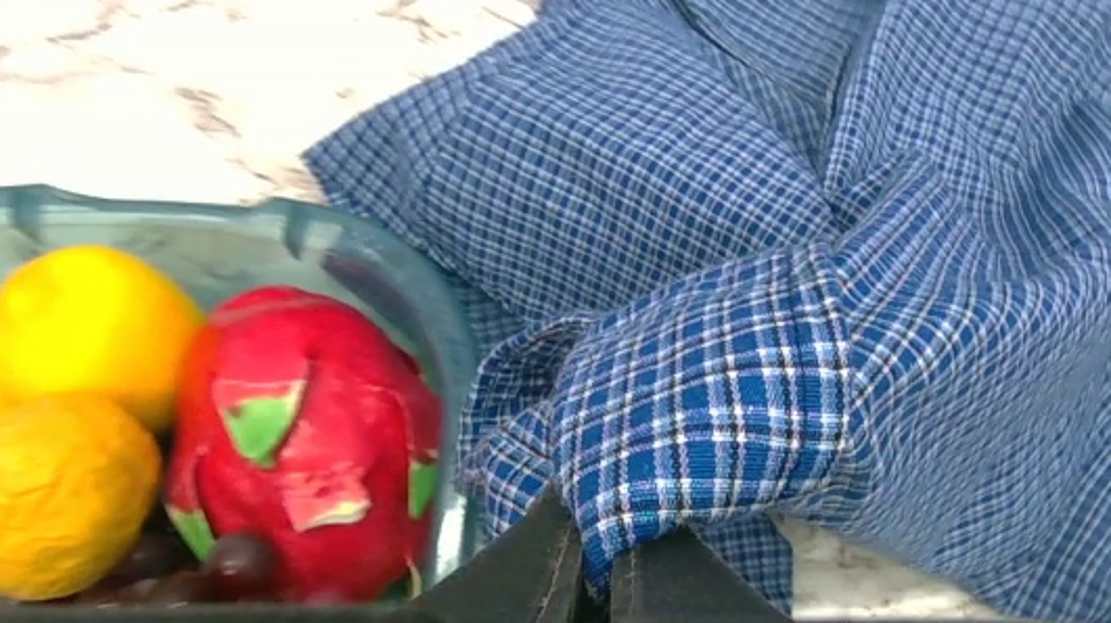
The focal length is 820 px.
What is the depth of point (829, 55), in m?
0.399
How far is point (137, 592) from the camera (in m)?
0.250
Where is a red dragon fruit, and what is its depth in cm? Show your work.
Location: (310, 421)
Opposite edges: (177, 426), (435, 467)
Span in the image = √((435 − 177)² + (467 − 426)²) = 261 px
Real span ≈ 8.7 cm
Distance = focal length × real span ÷ span in the image = 820 × 8.7 ÷ 261 = 27.3 cm
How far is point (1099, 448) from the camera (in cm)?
33.3
